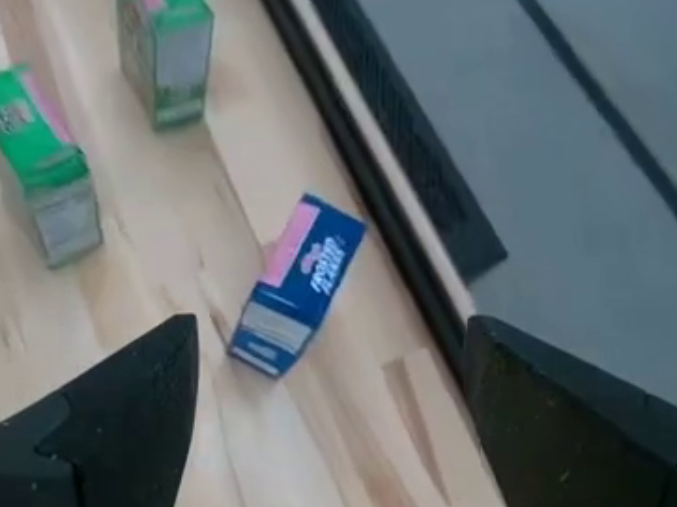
Check whether the lone blue box at 300,281 sits less than 0.3 meters away from the jaw tips. Return a boolean. -> true
